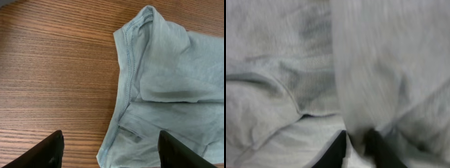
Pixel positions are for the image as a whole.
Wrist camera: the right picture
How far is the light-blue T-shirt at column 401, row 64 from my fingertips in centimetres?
approx. 7.5 cm

